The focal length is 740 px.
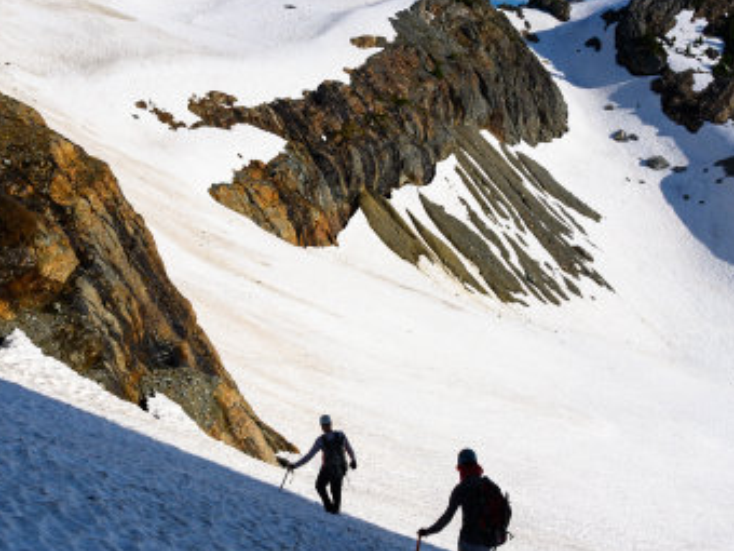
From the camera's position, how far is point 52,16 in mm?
66994

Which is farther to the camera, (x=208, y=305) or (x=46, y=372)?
(x=208, y=305)

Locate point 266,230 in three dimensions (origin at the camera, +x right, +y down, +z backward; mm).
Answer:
(-7192, -3244, -52182)

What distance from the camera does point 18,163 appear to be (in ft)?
77.7

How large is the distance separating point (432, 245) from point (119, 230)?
39701 millimetres

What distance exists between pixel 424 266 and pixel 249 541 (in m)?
47.6

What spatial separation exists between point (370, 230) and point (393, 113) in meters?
15.7

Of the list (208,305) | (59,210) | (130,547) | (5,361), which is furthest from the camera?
(208,305)

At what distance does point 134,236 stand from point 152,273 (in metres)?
1.54

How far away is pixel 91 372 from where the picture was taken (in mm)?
20046

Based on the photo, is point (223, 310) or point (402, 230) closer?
point (223, 310)

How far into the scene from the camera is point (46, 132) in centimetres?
2554

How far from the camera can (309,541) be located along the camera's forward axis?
1365 cm

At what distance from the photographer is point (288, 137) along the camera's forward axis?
201 feet

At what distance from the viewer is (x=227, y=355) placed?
32.2 metres

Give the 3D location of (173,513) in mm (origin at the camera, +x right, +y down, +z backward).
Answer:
(-3159, 3864, -11943)

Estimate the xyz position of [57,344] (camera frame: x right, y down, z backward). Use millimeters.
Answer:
(-8565, 1899, -20129)

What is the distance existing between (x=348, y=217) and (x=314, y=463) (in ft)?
122

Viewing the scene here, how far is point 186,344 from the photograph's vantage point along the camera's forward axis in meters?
24.7

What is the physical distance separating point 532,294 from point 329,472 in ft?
167

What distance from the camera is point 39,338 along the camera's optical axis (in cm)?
2004

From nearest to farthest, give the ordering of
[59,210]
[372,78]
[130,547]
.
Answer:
[130,547] → [59,210] → [372,78]

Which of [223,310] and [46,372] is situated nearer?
[46,372]
